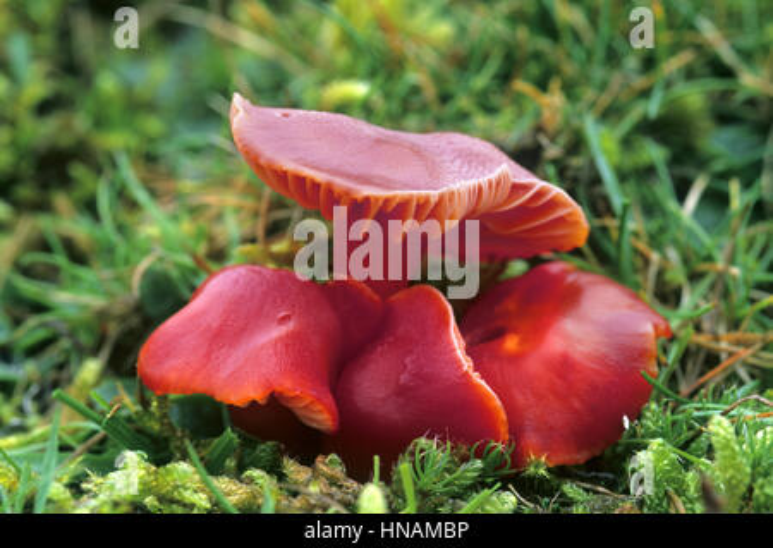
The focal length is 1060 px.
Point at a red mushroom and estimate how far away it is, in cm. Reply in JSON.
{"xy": [406, 181], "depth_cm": 14.5}
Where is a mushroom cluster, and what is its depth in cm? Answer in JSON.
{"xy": [411, 332], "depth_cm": 15.8}
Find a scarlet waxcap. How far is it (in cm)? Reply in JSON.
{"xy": [564, 359], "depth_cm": 16.3}
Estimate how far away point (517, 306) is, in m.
0.17
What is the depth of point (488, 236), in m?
0.18
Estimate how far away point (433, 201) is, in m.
0.14
